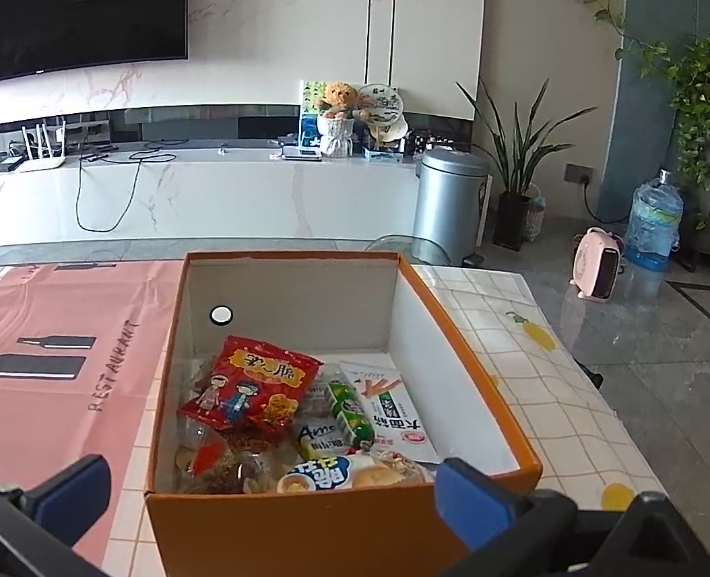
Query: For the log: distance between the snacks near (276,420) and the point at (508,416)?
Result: My estimate is 0.17 metres.
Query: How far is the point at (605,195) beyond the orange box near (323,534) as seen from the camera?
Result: By about 2.19 metres.
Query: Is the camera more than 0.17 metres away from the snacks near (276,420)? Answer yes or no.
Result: Yes
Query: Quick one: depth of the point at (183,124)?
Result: Somewhere near 2.00 metres.
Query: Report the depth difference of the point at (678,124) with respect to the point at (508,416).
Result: Around 1.95 metres deeper.
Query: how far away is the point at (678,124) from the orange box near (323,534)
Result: Best guess: 2.90 metres.
